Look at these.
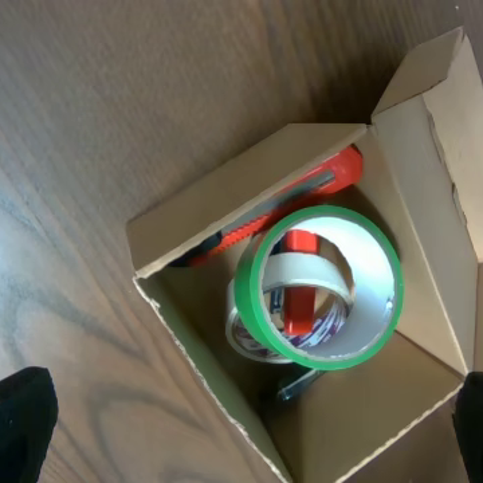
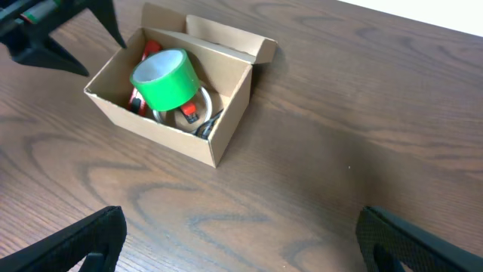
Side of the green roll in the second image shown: left.
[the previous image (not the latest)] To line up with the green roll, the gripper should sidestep right.
